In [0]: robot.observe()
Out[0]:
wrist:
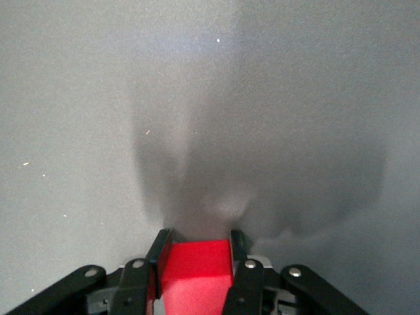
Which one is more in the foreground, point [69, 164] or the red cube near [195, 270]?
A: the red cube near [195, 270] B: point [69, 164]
A
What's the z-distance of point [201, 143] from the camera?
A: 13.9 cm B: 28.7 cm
A
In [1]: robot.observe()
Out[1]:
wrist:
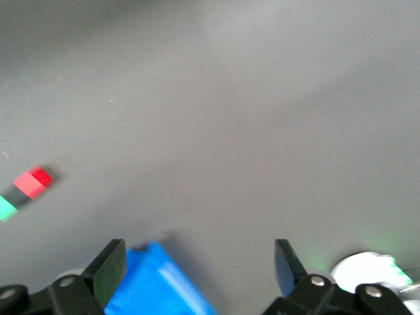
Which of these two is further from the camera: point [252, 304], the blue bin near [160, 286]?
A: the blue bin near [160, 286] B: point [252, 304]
B
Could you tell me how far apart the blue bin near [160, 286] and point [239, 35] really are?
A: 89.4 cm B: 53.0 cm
B
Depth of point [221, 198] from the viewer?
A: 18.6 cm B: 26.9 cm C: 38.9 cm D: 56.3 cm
D
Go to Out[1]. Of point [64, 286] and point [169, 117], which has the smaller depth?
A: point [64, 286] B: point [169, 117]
A
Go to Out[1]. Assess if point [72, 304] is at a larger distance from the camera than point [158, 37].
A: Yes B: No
B
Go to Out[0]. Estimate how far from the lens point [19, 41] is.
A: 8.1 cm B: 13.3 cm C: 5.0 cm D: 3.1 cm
B
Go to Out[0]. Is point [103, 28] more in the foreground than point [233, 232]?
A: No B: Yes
B
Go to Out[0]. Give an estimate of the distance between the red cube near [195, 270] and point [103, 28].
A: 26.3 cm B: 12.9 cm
B
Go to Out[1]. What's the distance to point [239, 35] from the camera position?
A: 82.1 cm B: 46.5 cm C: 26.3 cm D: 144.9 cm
B
